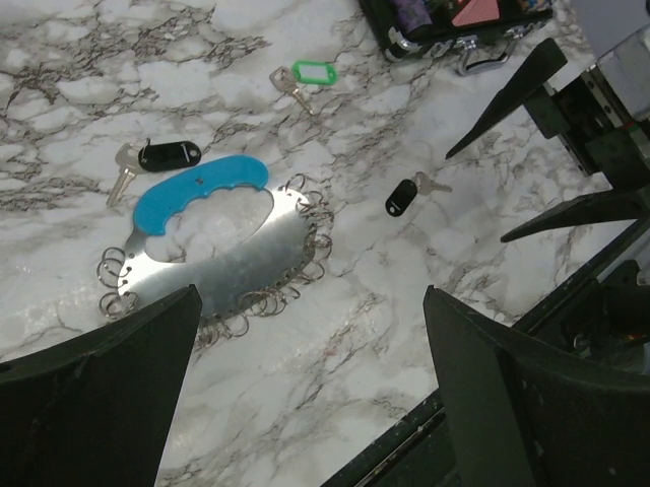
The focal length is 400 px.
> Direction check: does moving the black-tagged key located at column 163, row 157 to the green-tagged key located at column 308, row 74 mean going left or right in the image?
Right
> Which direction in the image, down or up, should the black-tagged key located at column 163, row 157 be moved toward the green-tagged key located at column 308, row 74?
Up
